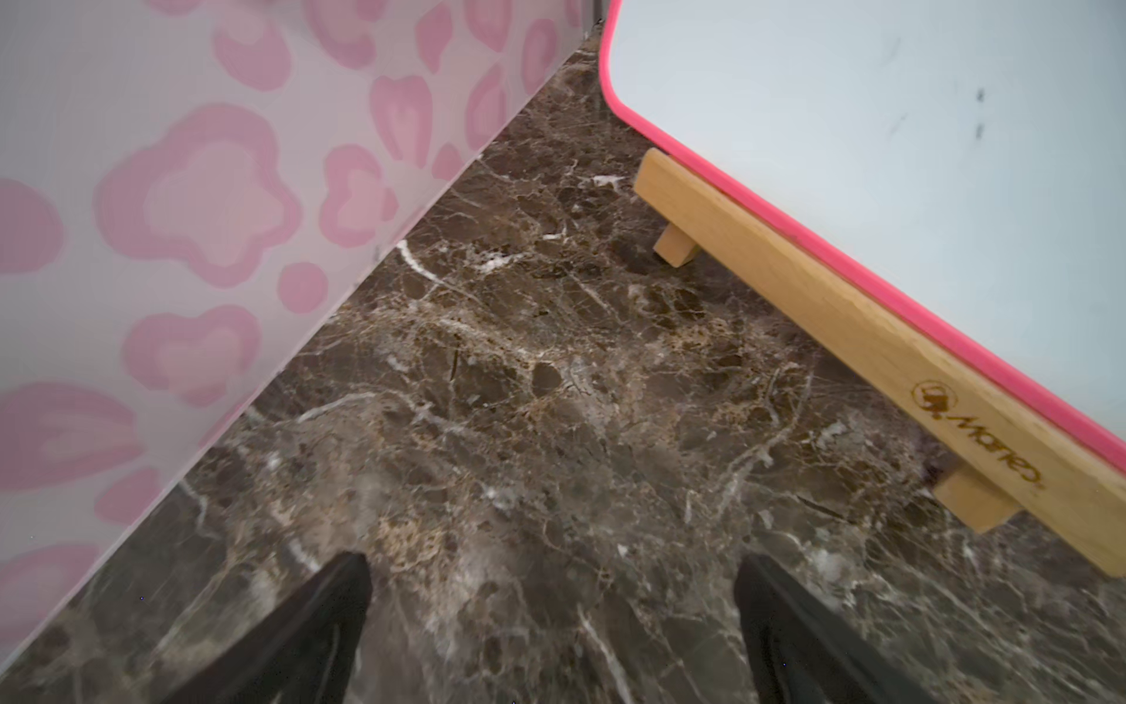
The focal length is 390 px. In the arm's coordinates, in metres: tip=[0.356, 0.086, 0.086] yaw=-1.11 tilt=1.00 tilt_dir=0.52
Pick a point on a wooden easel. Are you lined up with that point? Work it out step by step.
Wooden easel: pixel (854, 341)
Going straight down, the gripper lands at: (567, 583)
Error right in the image ≈ 0.102 m
Error up in the image ≈ 0.066 m
Image right, in the arm's axes = (cos(yaw), sin(yaw)) = (cos(-1.11), sin(-1.11)) = (0.445, -0.896)
Image up, in the arm's axes = (-sin(yaw), cos(yaw)) = (0.896, 0.445)
Move = error right × image right + error up × image up = 0.102 × (0.445, -0.896) + 0.066 × (0.896, 0.445) = (0.105, -0.062) m
New position = tip + move = (0.356, 0.086) + (0.105, -0.062) = (0.461, 0.024) m
Length of the move = √(0.105² + (-0.062)²) = 0.122 m
Lined up (within 0.02 m)? 0.122 ≥ 0.02, so no
